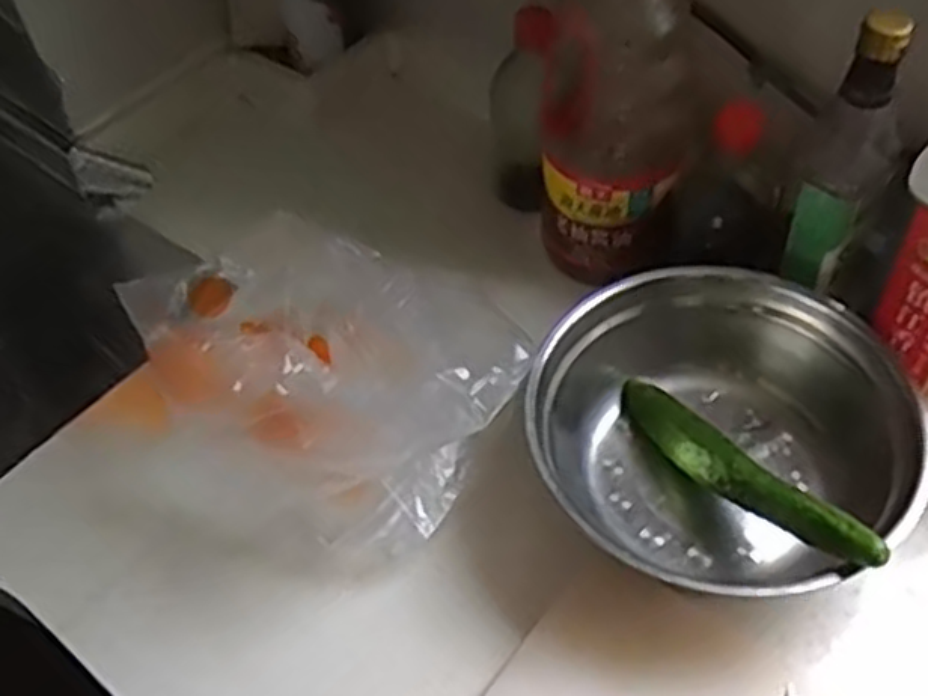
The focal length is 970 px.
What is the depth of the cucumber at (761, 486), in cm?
66.3
